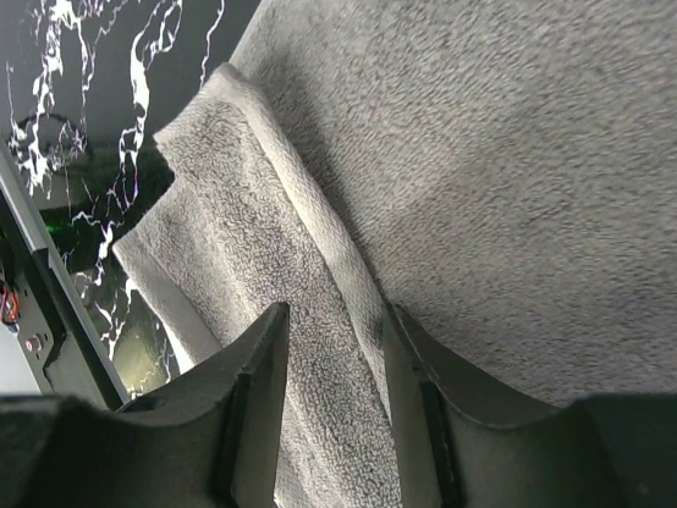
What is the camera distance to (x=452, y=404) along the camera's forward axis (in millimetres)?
71

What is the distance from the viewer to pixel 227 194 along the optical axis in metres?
0.18

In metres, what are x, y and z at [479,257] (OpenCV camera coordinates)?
(0.038, 0.001, 0.130)

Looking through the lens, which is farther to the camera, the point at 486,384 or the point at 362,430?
the point at 362,430

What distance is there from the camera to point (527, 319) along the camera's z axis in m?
0.13

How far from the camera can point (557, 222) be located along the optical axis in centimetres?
11.4

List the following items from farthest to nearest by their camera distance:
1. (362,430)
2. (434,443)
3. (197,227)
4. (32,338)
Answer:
(32,338) > (197,227) > (362,430) > (434,443)

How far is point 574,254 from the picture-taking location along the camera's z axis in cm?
11.3

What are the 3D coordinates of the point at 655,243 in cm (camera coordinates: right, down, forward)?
(6.8, -0.2, 10.1)

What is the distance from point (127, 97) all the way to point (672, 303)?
238 millimetres

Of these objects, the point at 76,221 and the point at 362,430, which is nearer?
the point at 362,430

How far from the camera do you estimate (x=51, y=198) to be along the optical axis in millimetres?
328

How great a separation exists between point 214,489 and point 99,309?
0.29 meters

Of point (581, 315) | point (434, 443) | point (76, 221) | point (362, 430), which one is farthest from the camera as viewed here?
point (76, 221)

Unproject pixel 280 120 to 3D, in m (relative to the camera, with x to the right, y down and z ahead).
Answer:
(-0.020, -0.046, 0.163)

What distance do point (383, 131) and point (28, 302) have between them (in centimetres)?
35.4

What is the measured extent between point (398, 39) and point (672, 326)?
0.10m

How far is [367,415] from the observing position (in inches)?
6.63

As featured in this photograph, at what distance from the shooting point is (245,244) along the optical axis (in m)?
0.18

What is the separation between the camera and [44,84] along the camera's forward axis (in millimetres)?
294

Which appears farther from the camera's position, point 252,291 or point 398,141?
point 252,291

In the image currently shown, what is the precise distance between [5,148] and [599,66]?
1.366 ft

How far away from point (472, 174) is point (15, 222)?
0.39 m
